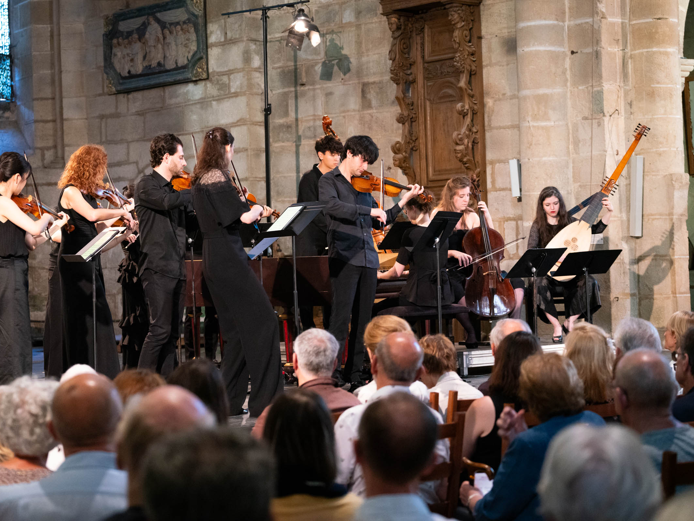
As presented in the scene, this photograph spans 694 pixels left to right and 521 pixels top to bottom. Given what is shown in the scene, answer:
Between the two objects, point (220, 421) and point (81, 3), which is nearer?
point (220, 421)

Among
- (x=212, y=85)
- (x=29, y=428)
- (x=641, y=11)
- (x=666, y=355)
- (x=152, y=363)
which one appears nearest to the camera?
(x=29, y=428)

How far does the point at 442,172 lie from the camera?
1874cm

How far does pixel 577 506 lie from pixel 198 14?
18.8m

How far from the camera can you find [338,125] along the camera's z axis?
67.5 feet

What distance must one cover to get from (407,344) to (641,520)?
3515 mm

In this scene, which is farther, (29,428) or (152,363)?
(152,363)

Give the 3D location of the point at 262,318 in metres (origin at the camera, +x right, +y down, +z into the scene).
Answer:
(-0.50, 0.34, 10.62)

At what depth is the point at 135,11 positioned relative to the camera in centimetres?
2248

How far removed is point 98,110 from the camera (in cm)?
2344

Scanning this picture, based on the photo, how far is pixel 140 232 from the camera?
1182cm

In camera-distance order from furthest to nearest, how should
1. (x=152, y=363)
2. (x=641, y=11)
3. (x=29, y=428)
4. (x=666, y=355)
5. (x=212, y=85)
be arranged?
(x=212, y=85), (x=641, y=11), (x=666, y=355), (x=152, y=363), (x=29, y=428)

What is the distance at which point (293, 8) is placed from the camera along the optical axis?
68.3ft

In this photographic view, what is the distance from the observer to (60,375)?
12.3m

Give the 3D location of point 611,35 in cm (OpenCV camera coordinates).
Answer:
(256, -219, 1741)

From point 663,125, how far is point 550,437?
12561 millimetres

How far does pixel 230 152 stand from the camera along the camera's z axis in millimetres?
10787

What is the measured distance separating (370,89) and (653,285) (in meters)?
4.33

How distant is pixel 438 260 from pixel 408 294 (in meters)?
1.62

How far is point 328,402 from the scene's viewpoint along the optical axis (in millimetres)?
6969

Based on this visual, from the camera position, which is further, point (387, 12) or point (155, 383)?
point (387, 12)

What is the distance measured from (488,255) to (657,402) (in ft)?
30.1

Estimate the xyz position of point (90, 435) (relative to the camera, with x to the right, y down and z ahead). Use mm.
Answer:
(-639, 436, 4467)
